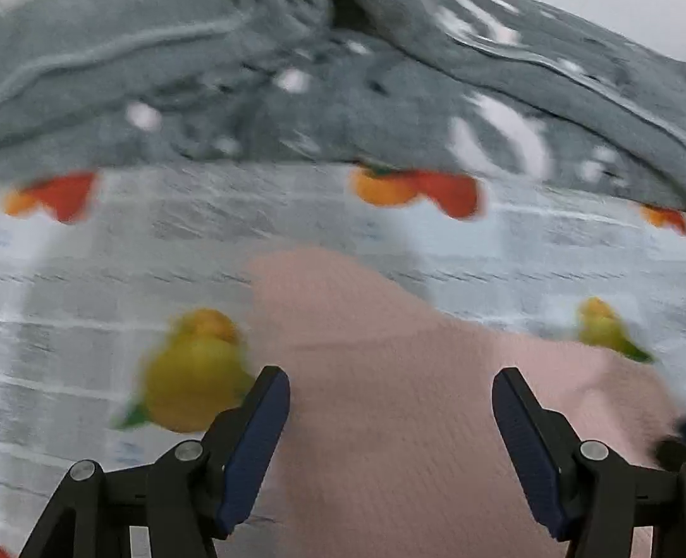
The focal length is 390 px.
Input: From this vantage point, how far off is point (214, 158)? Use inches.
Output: 10.4 in
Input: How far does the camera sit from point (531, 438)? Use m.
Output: 0.080 m
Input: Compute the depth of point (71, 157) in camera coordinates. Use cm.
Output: 22.7 cm
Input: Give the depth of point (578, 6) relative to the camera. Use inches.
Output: 17.6 in
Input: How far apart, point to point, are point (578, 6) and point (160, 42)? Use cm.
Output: 63.9 cm
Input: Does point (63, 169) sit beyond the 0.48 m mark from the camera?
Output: no
